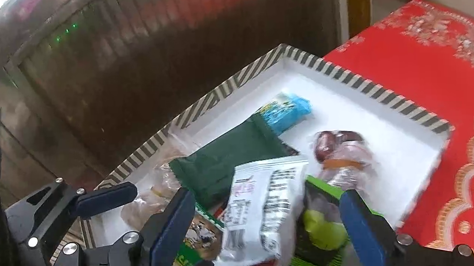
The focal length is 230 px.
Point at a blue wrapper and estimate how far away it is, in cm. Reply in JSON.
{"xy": [287, 108], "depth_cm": 22.6}
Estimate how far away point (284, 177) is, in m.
0.147
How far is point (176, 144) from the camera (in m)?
0.223
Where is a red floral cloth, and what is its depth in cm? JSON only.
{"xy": [433, 57], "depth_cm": 26.7}
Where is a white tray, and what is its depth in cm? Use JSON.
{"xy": [368, 108], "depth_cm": 22.4}
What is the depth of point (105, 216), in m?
0.211
